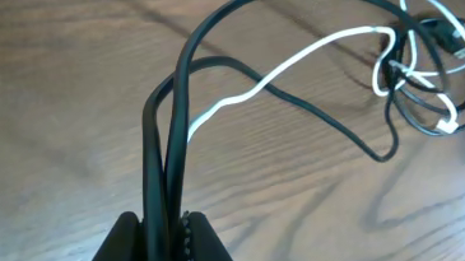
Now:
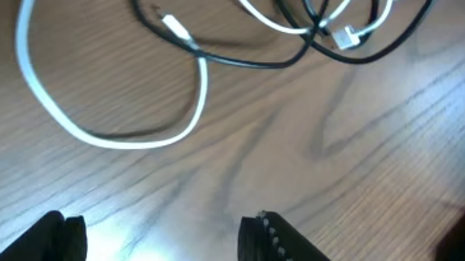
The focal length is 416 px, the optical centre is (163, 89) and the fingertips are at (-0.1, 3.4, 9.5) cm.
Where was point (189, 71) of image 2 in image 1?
[269, 138]
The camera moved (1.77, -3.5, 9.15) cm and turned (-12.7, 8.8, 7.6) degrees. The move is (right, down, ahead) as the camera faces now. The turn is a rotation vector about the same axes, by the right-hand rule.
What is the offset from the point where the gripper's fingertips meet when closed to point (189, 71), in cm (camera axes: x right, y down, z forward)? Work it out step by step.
Match in image 1: (269, 138)
Lens distortion: small
Corrected for the turn = (269, 138) rotated by (12.7, -8.8, -7.6) degrees = (202, 35)
Shift in y = 35 − 71 = -36 px
Pixels from centre = 35 − 89 = -54 px
Depth = (focal length × move down − pixels from centre × move ahead) ÷ shift = (416 × (-3.5) − (-54) × 9.15) ÷ (-36) = (-1456 − (-494.1)) ÷ (-36) = -961.9 ÷ (-36) = 26.7 cm
Right of the camera = (x − centre x) × depth ÷ focal length = (189 − 163) × 26.7 ÷ 416 = 1.7 cm
Down from the camera = (y − centre y) × depth ÷ focal length = (71 − 89) × 26.7 ÷ 416 = -1.2 cm
Offset = (right, down, depth) − fingertips = (1.7, -1.2, 26.7) − (-0.1, 3.4, 9.5) = (1.8, -4.6, 17.2) cm
Would closing now pinch that exact spot? no
